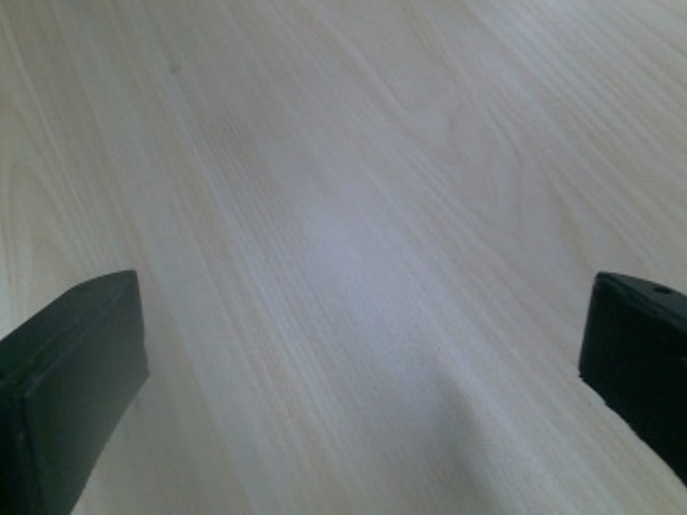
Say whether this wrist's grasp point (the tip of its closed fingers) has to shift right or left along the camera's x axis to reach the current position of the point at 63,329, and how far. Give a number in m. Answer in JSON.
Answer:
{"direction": "left", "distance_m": 0.045}

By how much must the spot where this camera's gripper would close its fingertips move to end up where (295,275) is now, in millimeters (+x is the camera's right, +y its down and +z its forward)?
(-21, 0, 58)

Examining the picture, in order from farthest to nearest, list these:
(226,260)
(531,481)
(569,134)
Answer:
(569,134) → (226,260) → (531,481)

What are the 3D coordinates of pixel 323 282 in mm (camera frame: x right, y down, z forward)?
(-8, 9, 169)

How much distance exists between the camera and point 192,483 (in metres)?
0.14

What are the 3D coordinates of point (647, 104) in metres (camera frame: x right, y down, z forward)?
(0.127, -0.064, 0.201)

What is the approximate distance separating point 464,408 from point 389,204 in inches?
3.09

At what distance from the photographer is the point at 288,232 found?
17.8 cm

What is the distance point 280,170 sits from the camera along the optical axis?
190 millimetres

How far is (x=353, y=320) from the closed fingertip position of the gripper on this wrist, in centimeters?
5.3

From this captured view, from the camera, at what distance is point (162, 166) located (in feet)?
0.63

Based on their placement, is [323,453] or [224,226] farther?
[224,226]

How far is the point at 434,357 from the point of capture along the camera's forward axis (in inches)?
6.22

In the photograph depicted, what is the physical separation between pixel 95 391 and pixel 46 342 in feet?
0.04

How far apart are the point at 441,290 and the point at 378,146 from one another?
0.217ft

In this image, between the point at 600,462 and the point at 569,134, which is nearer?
the point at 600,462

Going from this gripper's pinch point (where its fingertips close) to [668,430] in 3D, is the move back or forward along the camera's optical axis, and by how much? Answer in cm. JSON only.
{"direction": "back", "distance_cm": 3.5}

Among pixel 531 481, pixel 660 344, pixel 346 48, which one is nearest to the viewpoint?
pixel 660 344

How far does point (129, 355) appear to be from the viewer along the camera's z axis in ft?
0.28

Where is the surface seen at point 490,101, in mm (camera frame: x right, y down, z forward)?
(63, -67, 203)

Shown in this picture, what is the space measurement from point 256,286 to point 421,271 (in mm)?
60

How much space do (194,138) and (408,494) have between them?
6.25 inches

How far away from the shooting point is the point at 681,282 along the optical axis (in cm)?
16.9

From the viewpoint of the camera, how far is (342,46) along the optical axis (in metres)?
0.22

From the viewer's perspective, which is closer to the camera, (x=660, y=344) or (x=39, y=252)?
(x=660, y=344)

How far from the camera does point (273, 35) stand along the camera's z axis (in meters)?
0.22
